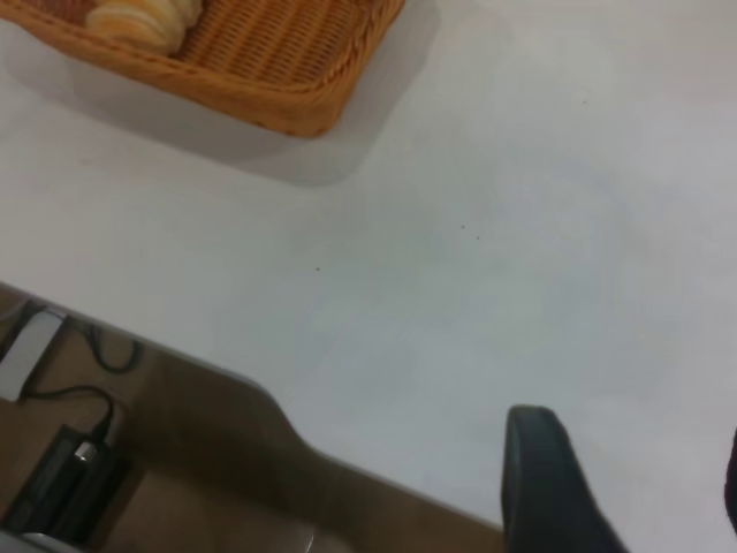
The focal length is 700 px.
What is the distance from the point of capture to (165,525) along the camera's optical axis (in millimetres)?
1183

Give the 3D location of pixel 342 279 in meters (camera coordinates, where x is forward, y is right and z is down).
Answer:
(0.456, -0.013, -0.002)

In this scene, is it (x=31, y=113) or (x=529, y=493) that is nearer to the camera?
(x=529, y=493)

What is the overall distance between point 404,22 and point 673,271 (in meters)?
0.271

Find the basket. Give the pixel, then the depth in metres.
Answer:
(289,69), 0.511 metres

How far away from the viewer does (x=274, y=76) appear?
1.671 ft

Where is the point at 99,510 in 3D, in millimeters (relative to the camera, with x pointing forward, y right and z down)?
(1181, -439, 383)

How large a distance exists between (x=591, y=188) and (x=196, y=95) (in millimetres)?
270

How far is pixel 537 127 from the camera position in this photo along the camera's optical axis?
19.75 inches

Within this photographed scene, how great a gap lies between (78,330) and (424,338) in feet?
3.473

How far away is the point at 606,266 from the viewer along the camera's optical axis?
1.498ft

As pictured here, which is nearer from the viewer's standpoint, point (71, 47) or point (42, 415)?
point (71, 47)

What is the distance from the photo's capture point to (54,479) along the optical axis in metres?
1.147

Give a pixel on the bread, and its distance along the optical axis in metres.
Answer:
[139, 21], 0.472 metres

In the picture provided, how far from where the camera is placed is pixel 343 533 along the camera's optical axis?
1.169 meters

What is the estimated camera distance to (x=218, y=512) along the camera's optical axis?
46.79 inches

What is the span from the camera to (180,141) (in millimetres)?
503

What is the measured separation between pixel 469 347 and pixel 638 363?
0.335 ft

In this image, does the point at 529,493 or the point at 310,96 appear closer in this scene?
the point at 529,493
